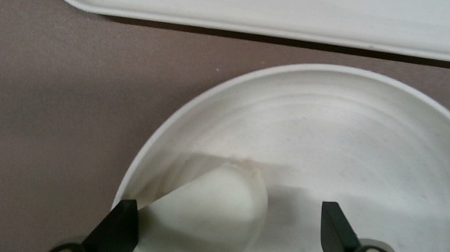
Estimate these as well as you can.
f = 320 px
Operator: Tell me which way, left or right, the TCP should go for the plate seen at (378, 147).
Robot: Right
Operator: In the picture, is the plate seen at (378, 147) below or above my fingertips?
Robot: Above
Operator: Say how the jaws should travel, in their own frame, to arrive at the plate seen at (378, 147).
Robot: 7.8 centimeters right, then 3.7 centimeters up, then 0.5 centimeters forward
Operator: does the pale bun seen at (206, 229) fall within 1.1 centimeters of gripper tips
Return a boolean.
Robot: False
